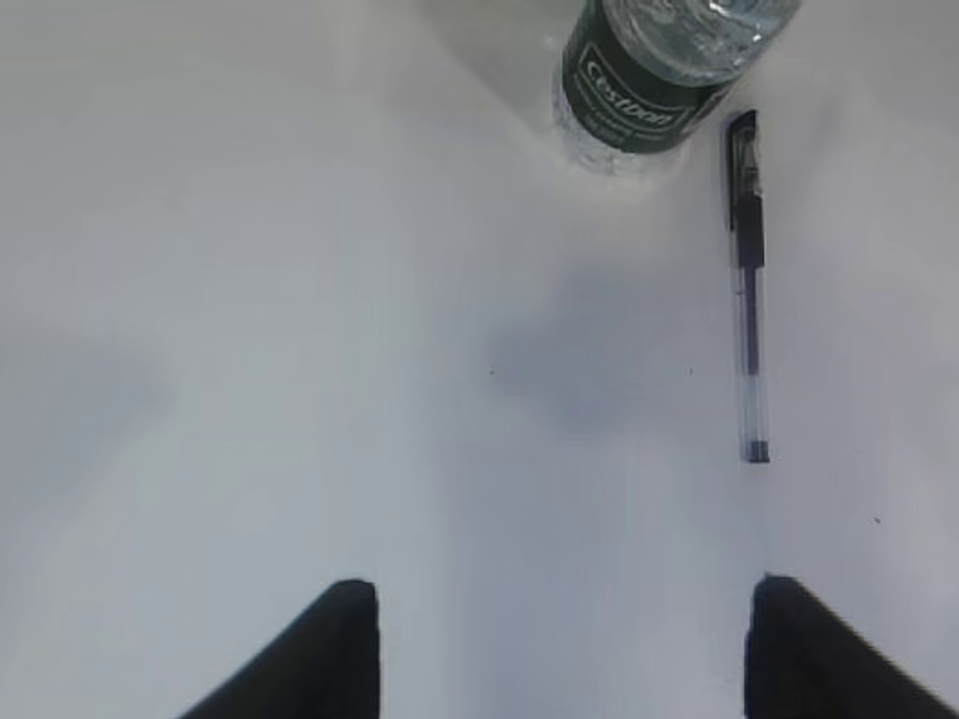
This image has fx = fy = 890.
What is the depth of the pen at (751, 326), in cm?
38.2
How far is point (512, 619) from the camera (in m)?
0.342
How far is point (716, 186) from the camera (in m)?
0.384
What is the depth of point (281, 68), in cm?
35.0
